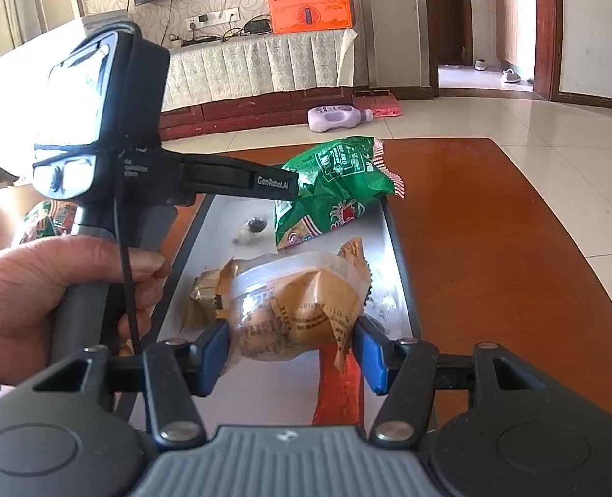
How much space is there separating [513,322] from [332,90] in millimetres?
1739

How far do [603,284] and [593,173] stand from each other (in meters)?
0.752

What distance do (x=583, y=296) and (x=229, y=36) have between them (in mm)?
2186

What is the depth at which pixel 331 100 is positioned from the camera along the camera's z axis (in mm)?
1773

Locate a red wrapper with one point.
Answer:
(337, 387)

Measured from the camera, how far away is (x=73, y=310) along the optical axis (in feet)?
0.489

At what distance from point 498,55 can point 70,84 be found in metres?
3.720

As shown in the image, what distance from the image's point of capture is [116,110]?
0.133 metres

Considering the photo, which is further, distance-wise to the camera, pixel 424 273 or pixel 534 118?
pixel 534 118

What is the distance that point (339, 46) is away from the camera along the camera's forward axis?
1555 millimetres

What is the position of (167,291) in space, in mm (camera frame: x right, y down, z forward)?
(-101, 32, 252)

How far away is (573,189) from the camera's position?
1.116 meters

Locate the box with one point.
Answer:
[401, 269]

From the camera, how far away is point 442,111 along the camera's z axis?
1856 millimetres

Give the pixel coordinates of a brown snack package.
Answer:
(298, 308)

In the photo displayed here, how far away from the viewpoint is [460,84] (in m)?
2.290

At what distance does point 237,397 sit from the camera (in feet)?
0.668

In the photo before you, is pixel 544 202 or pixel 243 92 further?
pixel 243 92

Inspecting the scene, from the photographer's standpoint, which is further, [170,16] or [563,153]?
[170,16]

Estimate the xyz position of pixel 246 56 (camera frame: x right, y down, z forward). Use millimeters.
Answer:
(-295, -964, 1628)
